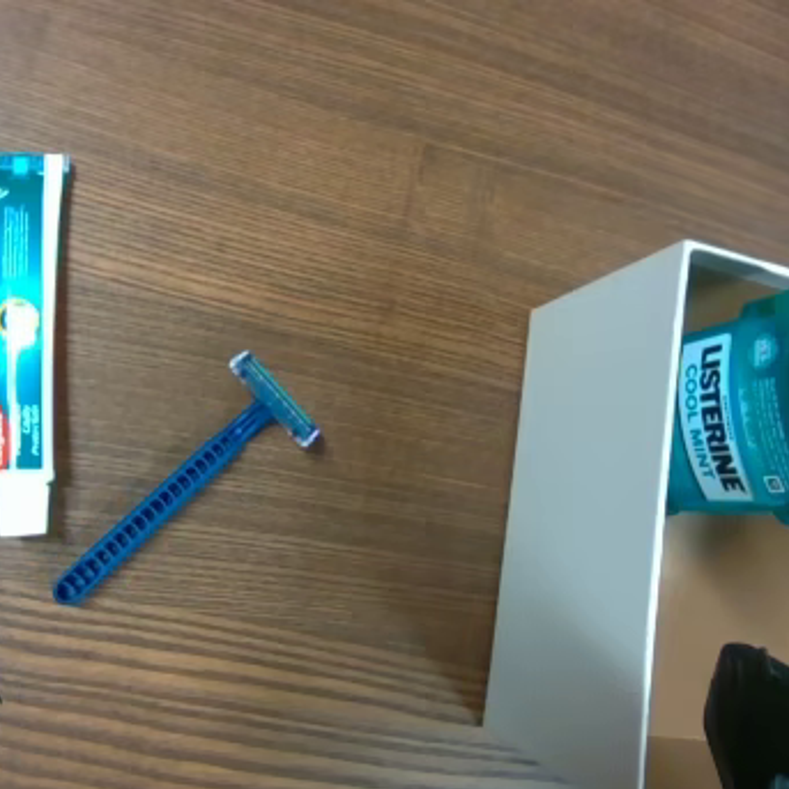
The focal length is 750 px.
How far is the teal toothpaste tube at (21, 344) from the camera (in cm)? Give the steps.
True size ≈ 14.1 cm
Opposite edges: (21, 155), (21, 534)
Apparent size = 534 - 155 = 379 px
Depth = focal length * true size / apparent size = 750 * 14.1 / 379 = 27.9 cm
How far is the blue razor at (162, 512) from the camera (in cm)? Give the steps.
True size ≈ 11.0 cm
Opposite edges: (71, 604), (284, 391)
Apparent size = sqrt((284 - 71)^2 + (604 - 391)^2) = 301 px
Depth = focal length * true size / apparent size = 750 * 11.0 / 301 = 27.4 cm
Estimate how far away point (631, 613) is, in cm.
23.2
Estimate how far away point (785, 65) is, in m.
0.406
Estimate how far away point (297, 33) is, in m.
0.325
